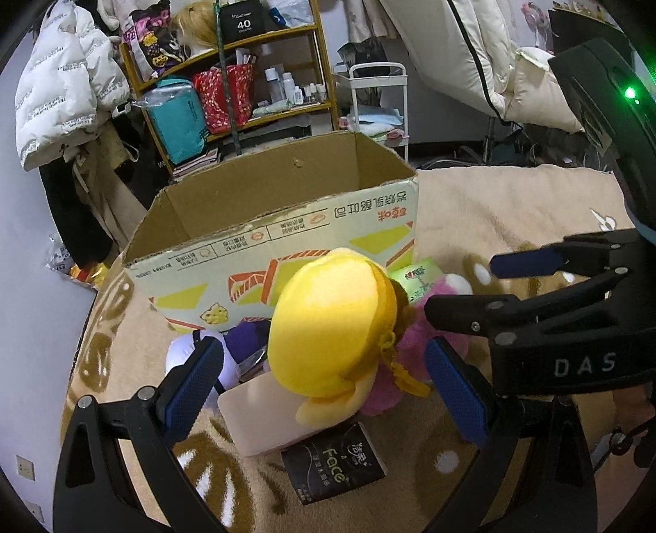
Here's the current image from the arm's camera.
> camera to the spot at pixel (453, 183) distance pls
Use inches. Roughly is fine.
14 inches
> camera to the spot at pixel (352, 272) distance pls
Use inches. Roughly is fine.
5 inches
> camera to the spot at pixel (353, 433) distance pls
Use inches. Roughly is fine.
6 inches
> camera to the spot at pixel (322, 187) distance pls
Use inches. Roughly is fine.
12 inches
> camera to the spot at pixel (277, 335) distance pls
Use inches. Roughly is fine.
5 inches
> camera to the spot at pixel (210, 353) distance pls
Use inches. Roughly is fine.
4 inches
